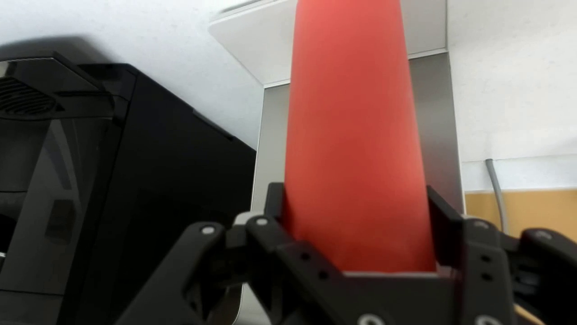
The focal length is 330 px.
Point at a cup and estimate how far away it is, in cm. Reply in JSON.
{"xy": [353, 127], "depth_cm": 14.0}
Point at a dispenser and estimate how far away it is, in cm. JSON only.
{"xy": [272, 149], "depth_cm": 32.5}
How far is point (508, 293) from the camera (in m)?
0.080
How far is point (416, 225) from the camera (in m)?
0.131
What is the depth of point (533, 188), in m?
0.529
